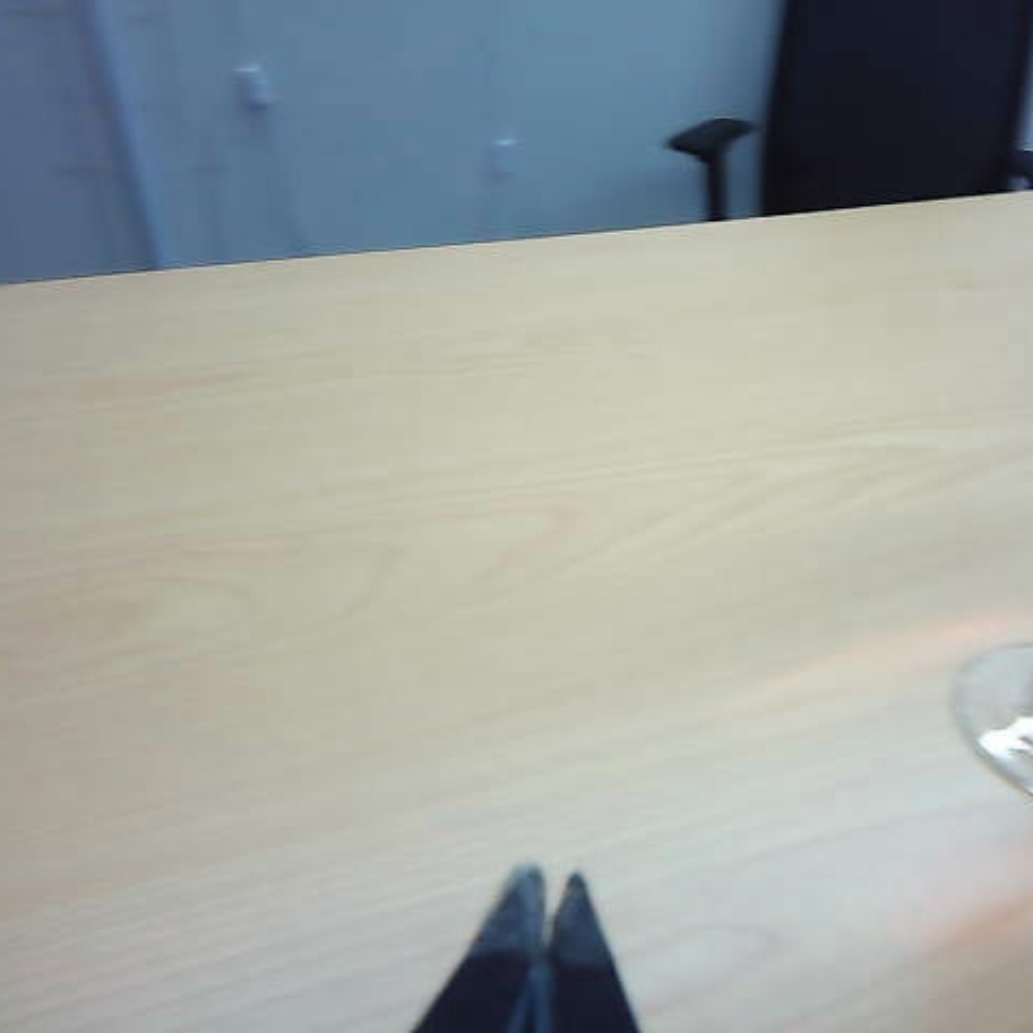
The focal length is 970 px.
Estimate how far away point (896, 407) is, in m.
0.51
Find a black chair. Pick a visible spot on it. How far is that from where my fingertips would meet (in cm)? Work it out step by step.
Where the fingertips would meet: pixel (551, 910), depth ≈ 9.5 cm
Black chair: pixel (898, 97), depth ≈ 177.5 cm
Forward = object depth − fingertip depth = 177.5 − 9.5 = 168.0 cm
Right of the fingertips ≈ 46.4 cm
Down from the fingertips ≈ -80.0 cm
Straight-line distance = √(forward² + right² + down²) = √(168.0² + 46.4² + (-80.0)²) = 191.8 cm
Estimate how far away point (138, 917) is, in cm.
24.8
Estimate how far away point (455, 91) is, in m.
1.76
